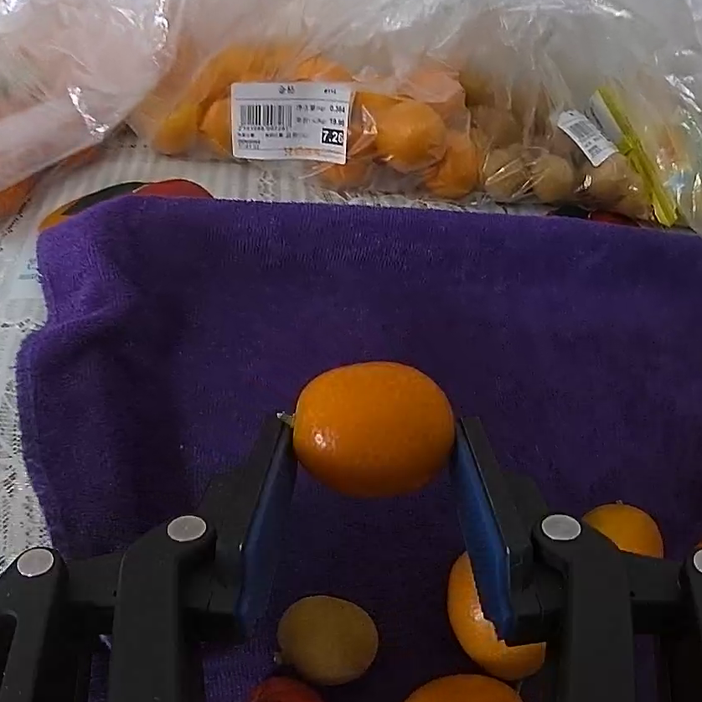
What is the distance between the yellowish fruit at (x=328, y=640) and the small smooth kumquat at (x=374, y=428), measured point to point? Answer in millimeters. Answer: That's roughly 58 millimeters.
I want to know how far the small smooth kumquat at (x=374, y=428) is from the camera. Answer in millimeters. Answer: Maybe 103 millimeters.
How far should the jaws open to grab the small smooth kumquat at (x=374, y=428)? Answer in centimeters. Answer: Maybe 3.5 centimeters.
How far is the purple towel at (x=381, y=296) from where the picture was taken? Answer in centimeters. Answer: 19.5 centimeters.
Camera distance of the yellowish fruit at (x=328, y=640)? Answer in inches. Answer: Close to 4.2 inches.
